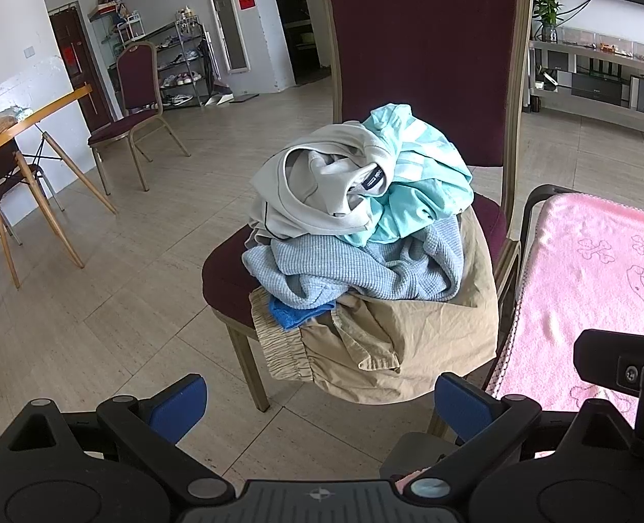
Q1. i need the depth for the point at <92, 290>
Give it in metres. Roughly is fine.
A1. Maybe 1.39 metres.

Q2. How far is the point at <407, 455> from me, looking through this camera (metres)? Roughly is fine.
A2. Estimated at 0.36 metres.

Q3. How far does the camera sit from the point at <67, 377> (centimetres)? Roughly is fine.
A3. Somewhere near 102 centimetres.

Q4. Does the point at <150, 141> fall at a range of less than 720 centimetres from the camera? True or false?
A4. True.

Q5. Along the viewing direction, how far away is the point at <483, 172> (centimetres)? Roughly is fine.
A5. Somewhere near 154 centimetres.

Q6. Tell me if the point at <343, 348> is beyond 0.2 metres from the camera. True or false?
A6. True.

